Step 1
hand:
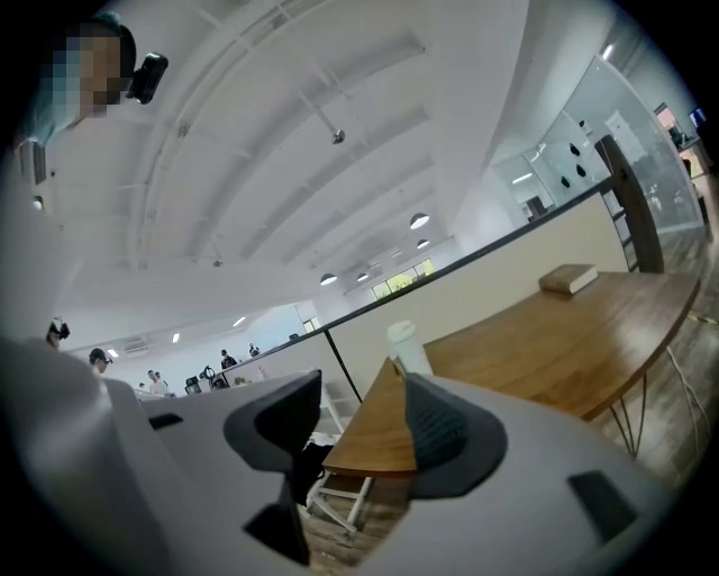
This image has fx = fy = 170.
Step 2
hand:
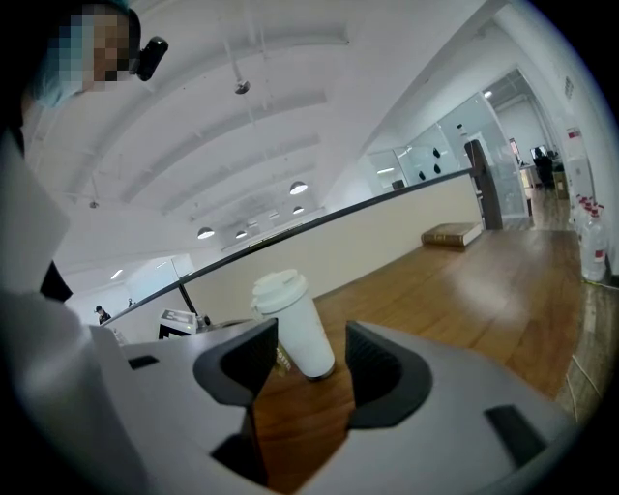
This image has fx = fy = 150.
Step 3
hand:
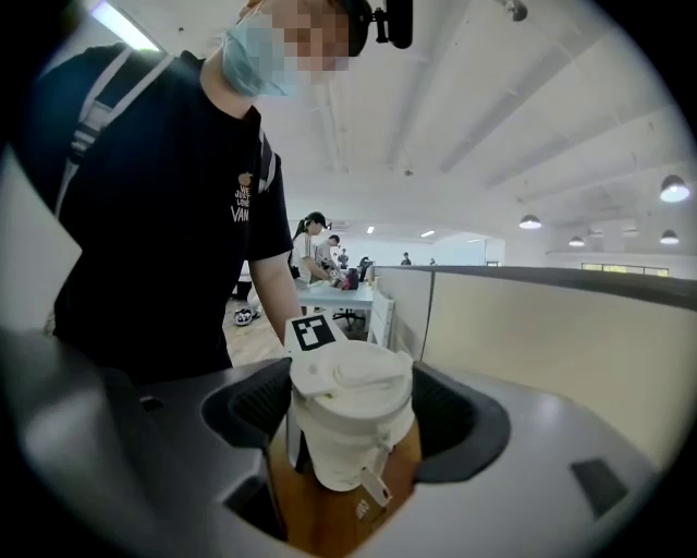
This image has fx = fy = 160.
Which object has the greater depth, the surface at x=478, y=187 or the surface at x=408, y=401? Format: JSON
{"result": "surface at x=478, y=187"}
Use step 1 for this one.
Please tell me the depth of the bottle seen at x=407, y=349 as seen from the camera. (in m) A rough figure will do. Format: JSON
{"result_m": 0.4}
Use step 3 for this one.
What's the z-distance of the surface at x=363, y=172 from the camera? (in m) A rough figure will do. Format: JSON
{"result_m": 3.7}
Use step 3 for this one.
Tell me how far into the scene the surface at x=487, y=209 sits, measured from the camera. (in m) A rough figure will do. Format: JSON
{"result_m": 3.8}
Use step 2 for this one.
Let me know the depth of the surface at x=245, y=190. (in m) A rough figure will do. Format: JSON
{"result_m": 4.5}
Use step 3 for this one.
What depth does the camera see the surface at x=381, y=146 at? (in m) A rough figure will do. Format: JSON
{"result_m": 2.8}
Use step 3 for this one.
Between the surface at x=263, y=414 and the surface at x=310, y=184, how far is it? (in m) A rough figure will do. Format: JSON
{"result_m": 4.7}
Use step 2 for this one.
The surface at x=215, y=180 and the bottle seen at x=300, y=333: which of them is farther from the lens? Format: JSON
{"result": "surface at x=215, y=180"}
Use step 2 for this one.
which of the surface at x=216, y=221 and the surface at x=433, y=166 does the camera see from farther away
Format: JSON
{"result": "surface at x=216, y=221"}
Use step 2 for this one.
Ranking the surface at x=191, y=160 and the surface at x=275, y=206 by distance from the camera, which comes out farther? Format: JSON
{"result": "surface at x=275, y=206"}
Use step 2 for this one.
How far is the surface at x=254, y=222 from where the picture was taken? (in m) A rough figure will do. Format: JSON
{"result_m": 6.0}
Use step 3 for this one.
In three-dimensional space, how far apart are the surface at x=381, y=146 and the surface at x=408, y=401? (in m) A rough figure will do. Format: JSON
{"result_m": 4.0}
